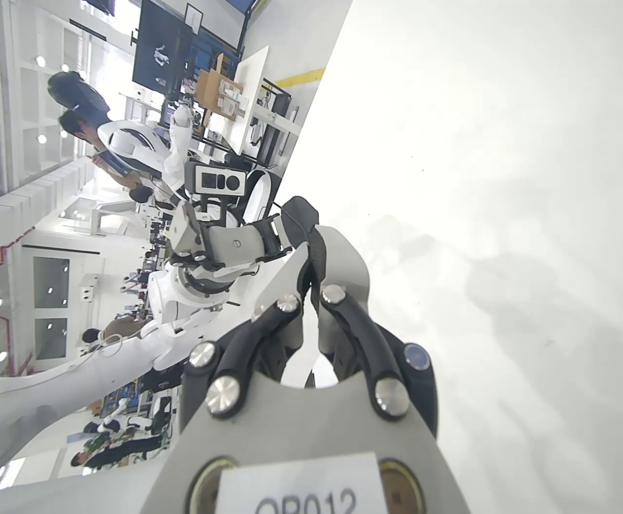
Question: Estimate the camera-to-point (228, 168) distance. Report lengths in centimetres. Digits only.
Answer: 27.0

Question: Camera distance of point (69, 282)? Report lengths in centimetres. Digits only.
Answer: 384.2

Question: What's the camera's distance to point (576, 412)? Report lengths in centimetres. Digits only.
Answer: 14.7

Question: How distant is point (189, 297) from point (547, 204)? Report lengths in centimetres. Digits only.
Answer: 37.2

